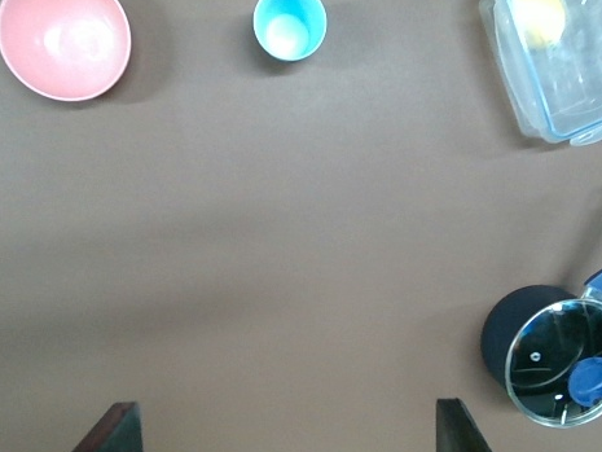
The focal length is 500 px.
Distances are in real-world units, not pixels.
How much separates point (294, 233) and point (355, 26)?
26.6 centimetres

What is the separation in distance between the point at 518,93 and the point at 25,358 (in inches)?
27.31

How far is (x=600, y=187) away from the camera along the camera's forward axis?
0.657 meters

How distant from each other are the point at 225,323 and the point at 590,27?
578 mm

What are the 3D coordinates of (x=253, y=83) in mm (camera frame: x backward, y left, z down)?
(-608, 58, -172)

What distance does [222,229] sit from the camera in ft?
2.085

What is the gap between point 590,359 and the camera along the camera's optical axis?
0.562 metres

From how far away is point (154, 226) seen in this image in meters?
0.629

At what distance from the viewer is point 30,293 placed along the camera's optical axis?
63.4 centimetres

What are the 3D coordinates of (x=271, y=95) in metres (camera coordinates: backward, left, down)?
(-0.612, 0.036, -0.159)

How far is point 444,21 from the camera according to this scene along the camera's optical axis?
609 mm

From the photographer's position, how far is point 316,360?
2.210ft

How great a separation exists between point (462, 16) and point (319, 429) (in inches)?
22.65

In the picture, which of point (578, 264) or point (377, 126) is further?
point (578, 264)

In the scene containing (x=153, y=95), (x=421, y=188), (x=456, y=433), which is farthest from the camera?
(x=421, y=188)

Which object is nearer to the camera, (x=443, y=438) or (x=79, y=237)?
(x=443, y=438)

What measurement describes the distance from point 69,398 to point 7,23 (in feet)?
1.489

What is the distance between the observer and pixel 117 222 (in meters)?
0.626

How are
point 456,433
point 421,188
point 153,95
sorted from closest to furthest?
point 456,433 < point 153,95 < point 421,188

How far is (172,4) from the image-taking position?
0.588 m

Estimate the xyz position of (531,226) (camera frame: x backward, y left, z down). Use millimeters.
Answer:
(-661, -311, 0)

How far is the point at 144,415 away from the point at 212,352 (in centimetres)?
12.5

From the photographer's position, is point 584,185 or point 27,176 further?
point 584,185
